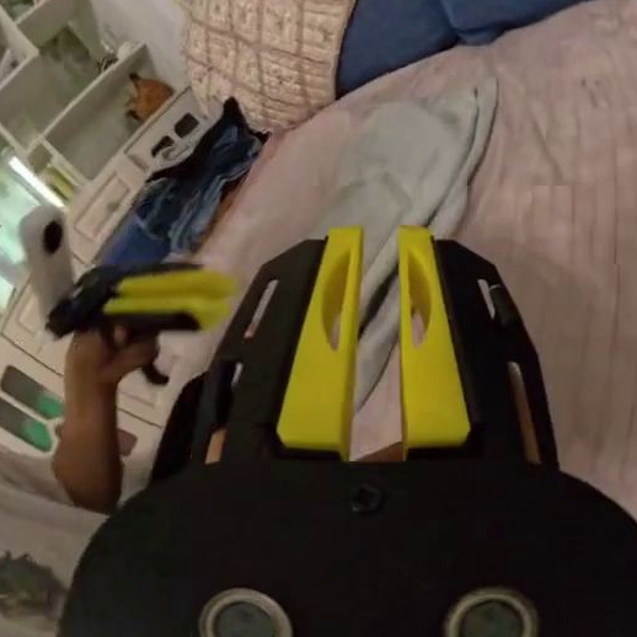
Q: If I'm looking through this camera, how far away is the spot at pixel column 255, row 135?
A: About 1.47 meters.
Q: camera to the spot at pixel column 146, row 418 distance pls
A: About 2.46 meters.
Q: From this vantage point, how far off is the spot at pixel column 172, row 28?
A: About 1.87 meters.
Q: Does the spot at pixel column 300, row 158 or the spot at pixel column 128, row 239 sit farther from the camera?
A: The spot at pixel column 128, row 239.
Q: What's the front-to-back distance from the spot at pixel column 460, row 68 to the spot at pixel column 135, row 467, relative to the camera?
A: About 1.89 meters.
